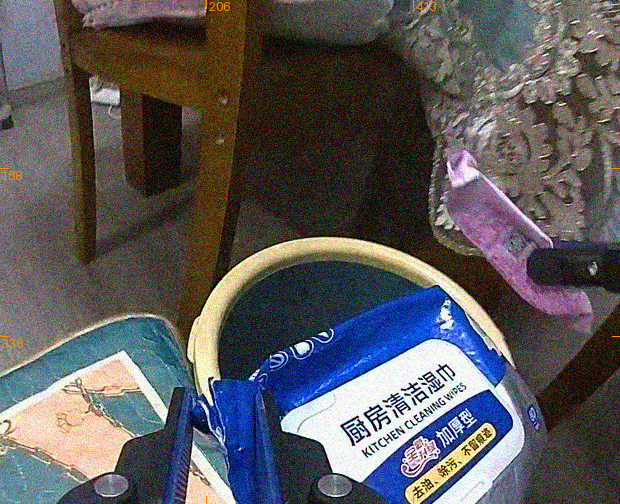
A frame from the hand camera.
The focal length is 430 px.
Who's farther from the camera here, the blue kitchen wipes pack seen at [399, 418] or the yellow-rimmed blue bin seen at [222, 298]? The yellow-rimmed blue bin
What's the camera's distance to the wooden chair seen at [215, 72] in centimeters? 34.4 cm
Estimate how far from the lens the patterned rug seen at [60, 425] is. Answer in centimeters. 24.2 cm
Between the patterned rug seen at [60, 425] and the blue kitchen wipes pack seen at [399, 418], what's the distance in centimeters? 23.1 cm
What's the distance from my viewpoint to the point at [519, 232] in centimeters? 20.1 cm
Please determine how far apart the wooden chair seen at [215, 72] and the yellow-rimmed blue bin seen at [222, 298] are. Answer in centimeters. 19.1 cm
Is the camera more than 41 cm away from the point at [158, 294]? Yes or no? Yes
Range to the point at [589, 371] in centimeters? 36.7 cm
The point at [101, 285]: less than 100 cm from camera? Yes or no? Yes
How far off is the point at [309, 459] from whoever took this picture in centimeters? 8.5 cm
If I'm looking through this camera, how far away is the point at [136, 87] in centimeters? 41.2 cm
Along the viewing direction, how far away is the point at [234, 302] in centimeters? 33.5 cm
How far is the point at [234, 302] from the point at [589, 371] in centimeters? 36.1 cm
